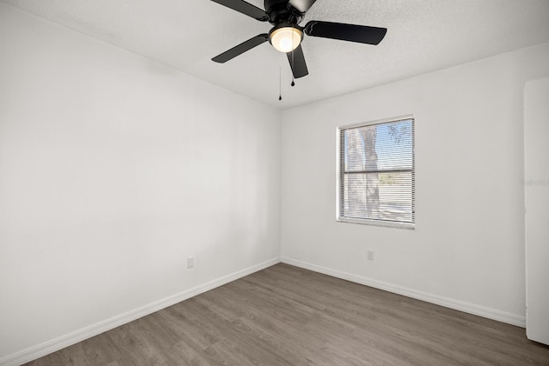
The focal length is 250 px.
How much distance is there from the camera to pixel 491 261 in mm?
2537

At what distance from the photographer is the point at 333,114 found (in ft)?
12.1

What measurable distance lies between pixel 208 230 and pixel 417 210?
8.43ft

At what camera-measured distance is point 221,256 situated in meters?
3.33

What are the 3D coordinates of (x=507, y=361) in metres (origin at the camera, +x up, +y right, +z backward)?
(-1.36, 1.78, -1.91)

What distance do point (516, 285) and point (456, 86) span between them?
82.2 inches

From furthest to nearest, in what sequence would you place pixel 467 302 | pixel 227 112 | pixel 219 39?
pixel 227 112 → pixel 467 302 → pixel 219 39

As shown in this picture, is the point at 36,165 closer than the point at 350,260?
Yes

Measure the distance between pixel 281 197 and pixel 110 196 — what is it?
8.51 ft

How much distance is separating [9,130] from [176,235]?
5.38 ft

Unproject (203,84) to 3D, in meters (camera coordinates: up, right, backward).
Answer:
(1.24, -0.89, -3.14)

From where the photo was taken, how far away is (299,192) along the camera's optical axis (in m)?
4.08

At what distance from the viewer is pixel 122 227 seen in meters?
2.41

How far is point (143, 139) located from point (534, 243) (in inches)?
149

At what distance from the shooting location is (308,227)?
396 centimetres

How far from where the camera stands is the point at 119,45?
7.78 ft

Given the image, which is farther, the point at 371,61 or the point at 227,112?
the point at 227,112

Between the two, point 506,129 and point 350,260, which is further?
point 350,260

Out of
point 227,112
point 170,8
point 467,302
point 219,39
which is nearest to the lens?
point 170,8

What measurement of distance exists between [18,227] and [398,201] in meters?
3.75

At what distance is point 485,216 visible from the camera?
2.58 m

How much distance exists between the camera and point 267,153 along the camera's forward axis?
4.09m

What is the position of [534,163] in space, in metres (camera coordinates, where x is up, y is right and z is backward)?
(0.17, 2.30, -2.22)
